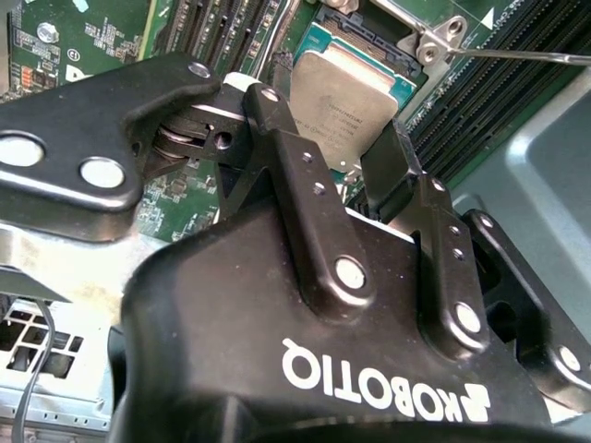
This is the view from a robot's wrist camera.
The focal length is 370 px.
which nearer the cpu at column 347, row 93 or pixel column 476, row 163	the cpu at column 347, row 93
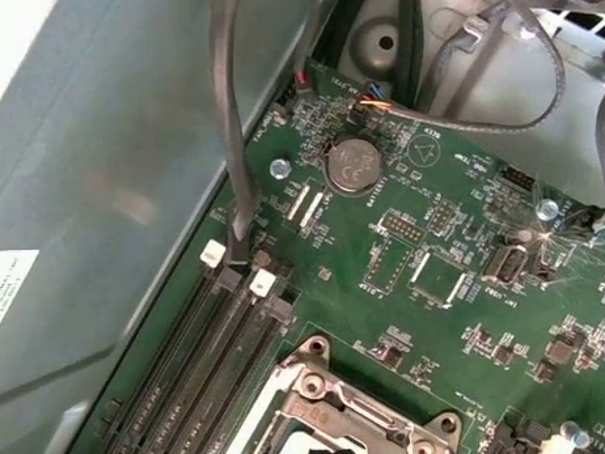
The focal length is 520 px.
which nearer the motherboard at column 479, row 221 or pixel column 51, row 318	pixel column 51, row 318
